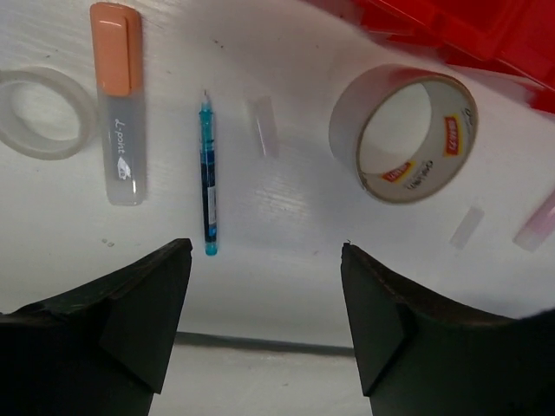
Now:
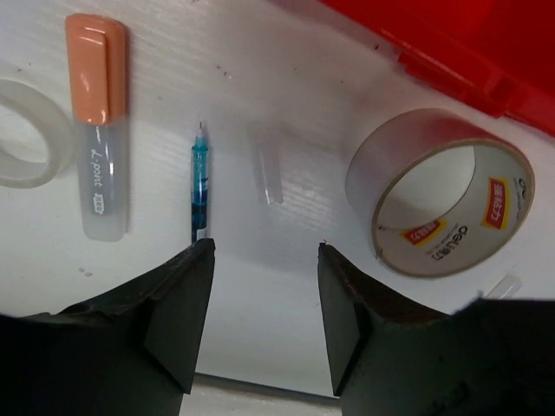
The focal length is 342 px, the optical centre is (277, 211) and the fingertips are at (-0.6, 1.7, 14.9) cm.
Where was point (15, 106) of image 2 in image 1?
[49, 83]
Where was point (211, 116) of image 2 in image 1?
[212, 84]
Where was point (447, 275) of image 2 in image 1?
[422, 198]
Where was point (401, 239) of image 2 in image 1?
[381, 179]
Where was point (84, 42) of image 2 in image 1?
[107, 26]
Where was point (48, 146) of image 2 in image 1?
[79, 118]
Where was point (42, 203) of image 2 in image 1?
[69, 176]
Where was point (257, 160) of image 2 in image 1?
[254, 120]
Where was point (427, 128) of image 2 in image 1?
[388, 76]
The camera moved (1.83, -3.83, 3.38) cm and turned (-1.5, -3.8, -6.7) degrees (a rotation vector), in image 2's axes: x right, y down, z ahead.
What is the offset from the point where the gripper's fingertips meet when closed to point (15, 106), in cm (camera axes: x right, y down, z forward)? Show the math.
Same point in image 1: (49, 83)
Lens distortion: small
Without the rotation = (49, 83) rotated by (1.5, 3.8, 6.7) degrees = (94, 54)
Shift in x = 94 - 15 = 79 px
Pixels from centre = 94 - 277 = -183 px
Depth = (focal length * move right - pixels from centre * move ahead) / shift = (342 * 1.83 - (-183) * 3.38) / 79 = (625.86 - (-618.54)) / 79 = 1244.4 / 79 = 15.8 cm
Right of the camera ~ -12.3 cm
Down from the camera ~ -4.9 cm
From the fingertips = (right, down, depth) - fingertips = (-12.3, -4.9, 15.8) - (-0.6, 1.7, 14.9) = (-11.7, -6.6, 0.9) cm
Would the fingertips close on that exact spot? no
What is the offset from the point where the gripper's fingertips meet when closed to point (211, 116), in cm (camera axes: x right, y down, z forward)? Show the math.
Same point in image 1: (212, 84)
Lens distortion: small
Without the rotation = (212, 84) rotated by (1.5, 3.8, 6.7) degrees = (250, 69)
Shift in y = 69 - 116 = -47 px
Pixels from centre = 69 - 211 = -142 px
Depth = (focal length * move down - pixels from centre * move ahead) / shift = (342 * (-3.83) - (-142) * 3.38) / (-47) = (-1309.86 - (-479.96)) / (-47) = -829.9 / (-47) = 17.7 cm
Right of the camera = (x - centre x) * depth / focal length = (211 - 277) * 17.7 / 342 = -3.4 cm
Down from the camera = (y - centre y) * depth / focal length = (116 - 211) * 17.7 / 342 = -4.9 cm
From the fingertips = (right, down, depth) - fingertips = (-3.4, -4.9, 17.7) - (-0.6, 1.7, 14.9) = (-2.8, -6.6, 2.8) cm
Would the fingertips close on that exact spot? no
